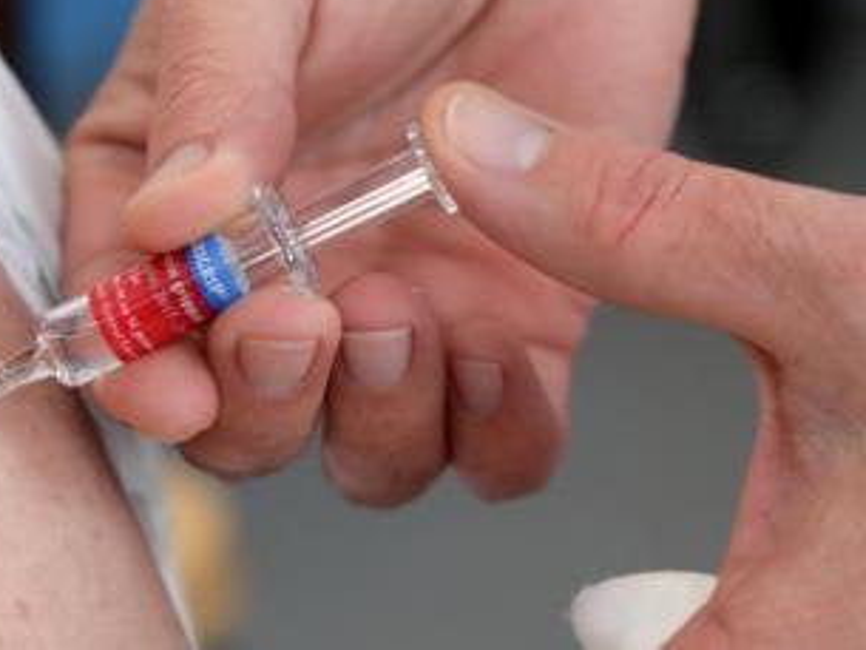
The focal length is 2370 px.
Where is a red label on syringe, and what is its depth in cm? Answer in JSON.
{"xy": [166, 299], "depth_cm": 41.5}
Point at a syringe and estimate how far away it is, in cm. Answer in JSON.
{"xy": [203, 276], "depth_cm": 41.4}
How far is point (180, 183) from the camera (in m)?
0.412
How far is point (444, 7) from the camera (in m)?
0.521
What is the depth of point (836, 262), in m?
0.366
